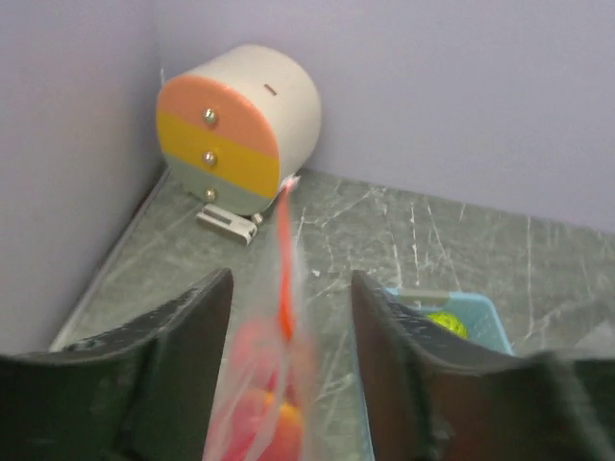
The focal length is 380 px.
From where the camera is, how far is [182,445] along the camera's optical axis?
0.338ft

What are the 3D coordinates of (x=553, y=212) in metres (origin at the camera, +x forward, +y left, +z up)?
(0.818, -0.541, 0.045)

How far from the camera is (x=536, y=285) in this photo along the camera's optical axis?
699 millimetres

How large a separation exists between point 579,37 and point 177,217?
0.707m

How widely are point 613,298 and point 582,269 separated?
2.80 inches

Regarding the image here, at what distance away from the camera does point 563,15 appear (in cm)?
54.2

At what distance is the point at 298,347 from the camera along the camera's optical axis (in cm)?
55.0

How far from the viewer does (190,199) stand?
2.343 ft

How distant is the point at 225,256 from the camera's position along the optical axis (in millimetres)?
637

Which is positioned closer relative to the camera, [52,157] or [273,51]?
[52,157]

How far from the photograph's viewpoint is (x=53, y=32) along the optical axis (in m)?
0.418

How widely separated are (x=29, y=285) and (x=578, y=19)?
0.835 meters

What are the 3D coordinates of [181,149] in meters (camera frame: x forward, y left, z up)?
(0.619, 0.207, 0.138)

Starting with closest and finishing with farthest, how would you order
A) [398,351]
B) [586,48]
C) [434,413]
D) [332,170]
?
1. [434,413]
2. [398,351]
3. [586,48]
4. [332,170]

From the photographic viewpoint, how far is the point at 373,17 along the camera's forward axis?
582 millimetres

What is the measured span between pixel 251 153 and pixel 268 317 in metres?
0.250

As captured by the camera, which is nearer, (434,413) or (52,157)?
(434,413)

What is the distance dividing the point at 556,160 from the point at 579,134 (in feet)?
0.202

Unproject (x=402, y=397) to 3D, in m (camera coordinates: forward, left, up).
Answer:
(0.085, -0.022, -0.037)

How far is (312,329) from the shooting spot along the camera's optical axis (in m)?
0.572

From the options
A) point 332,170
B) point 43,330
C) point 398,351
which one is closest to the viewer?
point 398,351

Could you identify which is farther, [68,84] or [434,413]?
[68,84]

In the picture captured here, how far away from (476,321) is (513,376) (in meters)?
0.583
